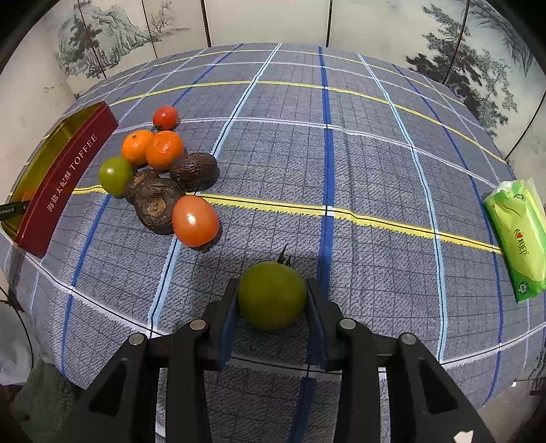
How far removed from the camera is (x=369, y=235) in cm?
14.1

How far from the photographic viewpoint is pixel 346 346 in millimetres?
67

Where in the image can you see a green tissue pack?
(515,232)

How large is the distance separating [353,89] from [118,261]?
0.36m

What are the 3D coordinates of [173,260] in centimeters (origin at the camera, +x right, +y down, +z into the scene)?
(-6.9, 2.0, 13.6)

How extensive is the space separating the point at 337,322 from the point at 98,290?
17.4 centimetres

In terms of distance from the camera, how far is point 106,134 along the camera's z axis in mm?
211

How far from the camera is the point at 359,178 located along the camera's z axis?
0.542ft

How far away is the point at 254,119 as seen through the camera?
0.20 meters

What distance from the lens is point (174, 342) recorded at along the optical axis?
0.205ft

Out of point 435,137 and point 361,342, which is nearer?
point 361,342

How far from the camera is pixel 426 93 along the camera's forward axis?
284 millimetres

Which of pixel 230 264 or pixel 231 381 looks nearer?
pixel 231 381

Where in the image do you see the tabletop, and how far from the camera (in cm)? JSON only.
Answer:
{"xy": [341, 153], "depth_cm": 17.7}

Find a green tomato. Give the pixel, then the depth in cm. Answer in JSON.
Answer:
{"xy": [272, 295], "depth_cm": 9.5}

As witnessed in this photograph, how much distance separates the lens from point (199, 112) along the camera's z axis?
0.713 ft

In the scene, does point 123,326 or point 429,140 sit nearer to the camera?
point 123,326

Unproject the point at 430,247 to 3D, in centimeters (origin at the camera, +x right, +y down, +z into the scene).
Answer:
(12.9, 1.3, 13.5)

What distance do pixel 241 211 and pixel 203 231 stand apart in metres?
0.04

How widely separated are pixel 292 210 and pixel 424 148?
192 millimetres
